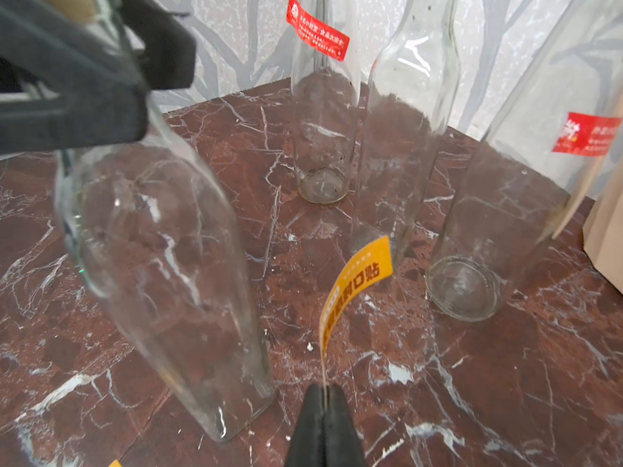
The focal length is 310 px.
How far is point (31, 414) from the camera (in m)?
0.231
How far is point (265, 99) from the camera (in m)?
0.592
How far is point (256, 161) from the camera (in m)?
0.456
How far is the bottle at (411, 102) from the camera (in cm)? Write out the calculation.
Real span ≈ 5.9 cm
Edge pixels: (368, 91), (450, 112)
Span in the image = sqrt((450 - 368)^2 + (112 - 91)^2) = 85 px
Distance = focal length * real span / span in the image = 310 * 5.9 / 85 = 21.5 cm
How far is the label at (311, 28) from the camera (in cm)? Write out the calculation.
Real span ≈ 6.7 cm
Edge pixels: (287, 11), (346, 53)
Span in the image = sqrt((346 - 287)^2 + (53 - 11)^2) = 72 px
Distance = focal length * real span / span in the image = 310 * 6.7 / 72 = 28.8 cm
